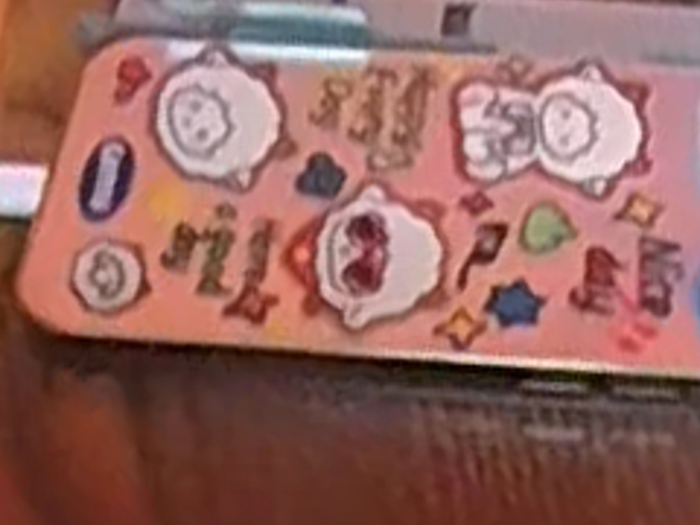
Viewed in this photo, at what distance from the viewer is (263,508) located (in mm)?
287

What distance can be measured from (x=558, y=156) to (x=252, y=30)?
6.1cm

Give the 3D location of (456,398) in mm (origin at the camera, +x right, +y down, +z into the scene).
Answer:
(16, 21, 297)

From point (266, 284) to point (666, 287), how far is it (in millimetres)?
62

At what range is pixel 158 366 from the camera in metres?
0.301

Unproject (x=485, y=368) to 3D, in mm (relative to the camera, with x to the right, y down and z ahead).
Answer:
(21, 16, 297)

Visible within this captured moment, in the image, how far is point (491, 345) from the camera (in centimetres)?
29.7

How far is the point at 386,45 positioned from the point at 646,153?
0.050m

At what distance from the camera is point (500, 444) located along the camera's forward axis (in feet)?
0.965

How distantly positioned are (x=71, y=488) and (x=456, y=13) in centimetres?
12.0

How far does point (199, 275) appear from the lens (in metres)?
0.306

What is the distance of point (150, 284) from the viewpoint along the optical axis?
0.304 m

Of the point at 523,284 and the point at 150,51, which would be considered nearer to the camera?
the point at 523,284

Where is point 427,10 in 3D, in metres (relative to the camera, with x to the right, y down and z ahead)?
(0.014, -0.046, 0.352)

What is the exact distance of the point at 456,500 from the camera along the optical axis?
28.9 centimetres

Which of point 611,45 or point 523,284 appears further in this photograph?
point 611,45

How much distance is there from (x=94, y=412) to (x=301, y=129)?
0.201 ft

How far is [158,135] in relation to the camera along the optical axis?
12.81 inches

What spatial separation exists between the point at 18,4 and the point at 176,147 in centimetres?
6.2

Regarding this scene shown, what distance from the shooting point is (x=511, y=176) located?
12.59 inches
